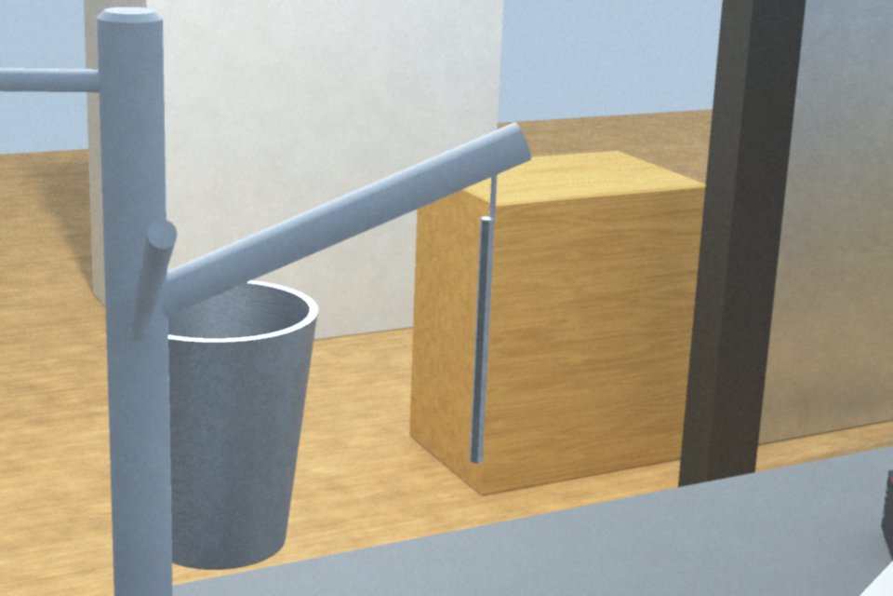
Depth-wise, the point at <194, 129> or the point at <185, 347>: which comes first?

The point at <185, 347>

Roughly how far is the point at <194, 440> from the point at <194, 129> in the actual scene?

Approximately 8.5 feet

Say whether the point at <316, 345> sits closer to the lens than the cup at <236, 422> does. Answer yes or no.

No

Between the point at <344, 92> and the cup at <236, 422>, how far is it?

Approximately 8.8 feet

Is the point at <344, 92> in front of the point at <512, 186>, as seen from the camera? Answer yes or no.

No

